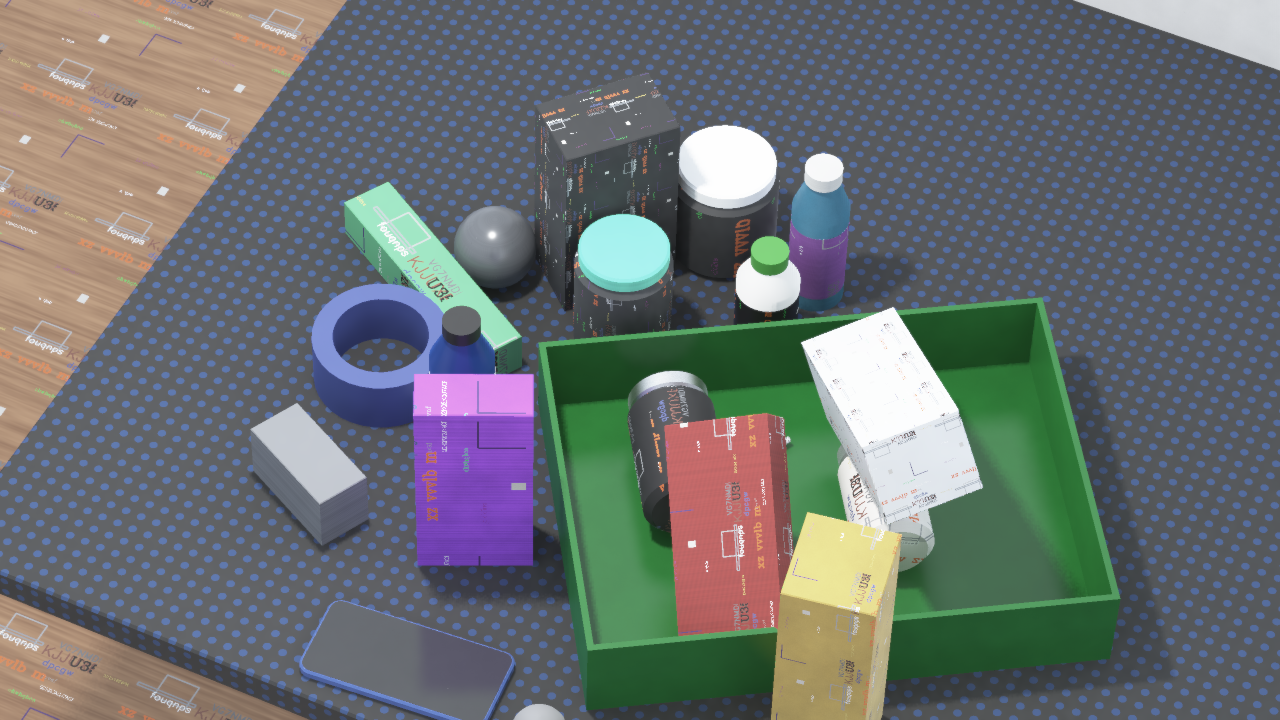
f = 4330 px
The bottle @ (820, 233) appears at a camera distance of 3.43 m.
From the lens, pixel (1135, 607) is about 3.31 m away.
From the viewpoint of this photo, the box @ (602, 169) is 3.38 m away.
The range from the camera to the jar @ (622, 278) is 3.37 m.
